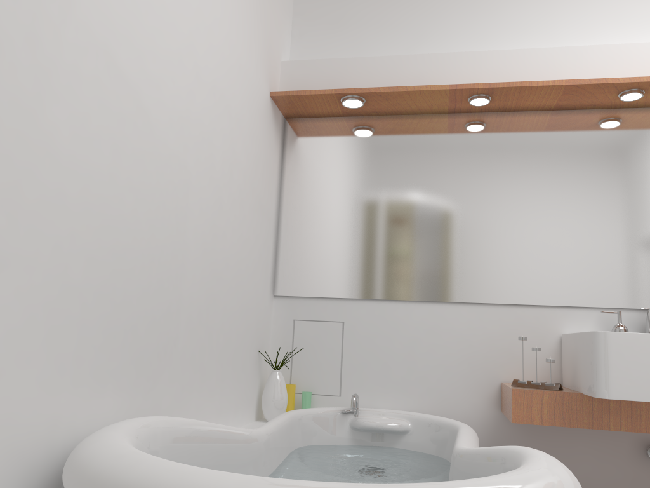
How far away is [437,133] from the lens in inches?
104

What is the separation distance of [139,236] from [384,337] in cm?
138

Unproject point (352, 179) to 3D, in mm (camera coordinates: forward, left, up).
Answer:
(2688, -132, 308)

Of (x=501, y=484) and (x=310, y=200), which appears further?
(x=310, y=200)

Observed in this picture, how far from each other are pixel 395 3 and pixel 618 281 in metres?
1.68

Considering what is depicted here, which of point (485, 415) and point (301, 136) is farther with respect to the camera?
point (301, 136)

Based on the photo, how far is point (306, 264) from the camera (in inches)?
105

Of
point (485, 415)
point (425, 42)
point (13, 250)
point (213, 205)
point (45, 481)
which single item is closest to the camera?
point (13, 250)

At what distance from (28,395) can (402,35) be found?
2346mm

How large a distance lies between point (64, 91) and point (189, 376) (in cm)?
96

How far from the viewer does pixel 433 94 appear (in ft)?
8.06

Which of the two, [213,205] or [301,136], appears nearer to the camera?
[213,205]

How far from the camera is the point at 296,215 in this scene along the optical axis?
8.90 feet

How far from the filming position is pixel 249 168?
2.31 m

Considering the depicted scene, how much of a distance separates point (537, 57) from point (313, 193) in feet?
3.85

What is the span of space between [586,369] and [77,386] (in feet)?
5.37

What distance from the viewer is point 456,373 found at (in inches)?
96.4

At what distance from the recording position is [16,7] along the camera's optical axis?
40.8 inches

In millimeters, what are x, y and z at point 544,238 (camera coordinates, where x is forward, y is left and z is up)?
(2467, -961, 24)

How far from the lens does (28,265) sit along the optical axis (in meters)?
1.08

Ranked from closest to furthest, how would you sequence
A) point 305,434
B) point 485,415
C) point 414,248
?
point 305,434
point 485,415
point 414,248

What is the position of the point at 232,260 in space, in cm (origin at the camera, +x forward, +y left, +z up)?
(213, 35, -6)

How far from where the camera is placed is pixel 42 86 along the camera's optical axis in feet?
3.63
